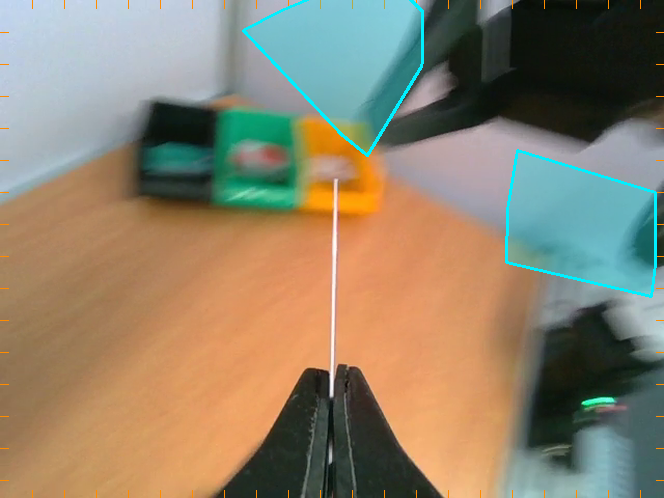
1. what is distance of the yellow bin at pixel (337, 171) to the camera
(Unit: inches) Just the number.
27
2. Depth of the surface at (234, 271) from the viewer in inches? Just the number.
21
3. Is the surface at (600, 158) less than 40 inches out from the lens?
yes
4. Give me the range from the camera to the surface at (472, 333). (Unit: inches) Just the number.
21
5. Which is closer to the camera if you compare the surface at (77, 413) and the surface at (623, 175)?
surface at (77, 413)
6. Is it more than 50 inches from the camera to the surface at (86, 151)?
no
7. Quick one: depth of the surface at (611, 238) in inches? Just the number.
27
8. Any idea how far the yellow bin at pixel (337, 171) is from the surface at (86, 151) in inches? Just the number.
16
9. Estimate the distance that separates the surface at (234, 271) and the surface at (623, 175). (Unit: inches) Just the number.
24
